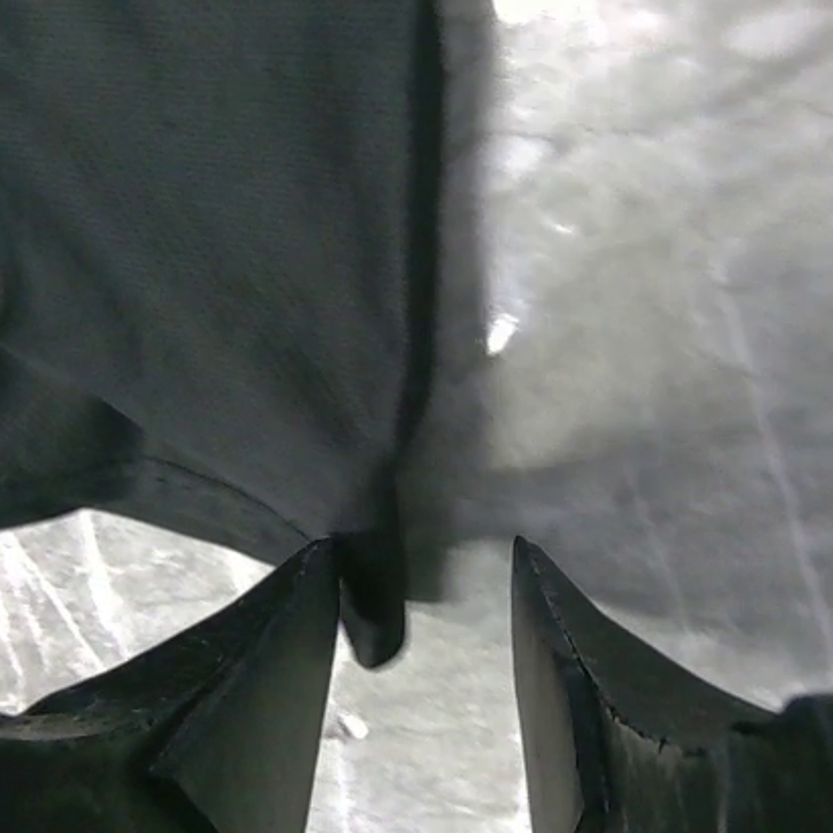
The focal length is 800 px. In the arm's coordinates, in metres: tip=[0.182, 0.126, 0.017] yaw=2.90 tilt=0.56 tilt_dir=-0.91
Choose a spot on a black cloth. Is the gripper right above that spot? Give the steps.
Black cloth: at (114, 223)
Where the gripper would land: (445, 535)
Gap right in the picture ≈ -0.058 m
Gap up in the picture ≈ 0.058 m
Picture right, in the arm's axes = (cos(yaw), sin(yaw)) = (cos(2.90), sin(2.90)) = (-0.971, 0.239)
Picture up, in the arm's axes = (-sin(yaw), cos(yaw)) = (-0.239, -0.971)
Move = gap right × picture right + gap up × picture up = -0.058 × (-0.971, 0.239) + 0.058 × (-0.239, -0.971) = (0.042, -0.070) m
Target = tip + move = (0.182, 0.126) + (0.042, -0.070) = (0.224, 0.056) m
Length of the move = √(0.042² + (-0.070)²) = 0.082 m
Lined up (within 0.02 m)? 0.082 ≥ 0.02, so no
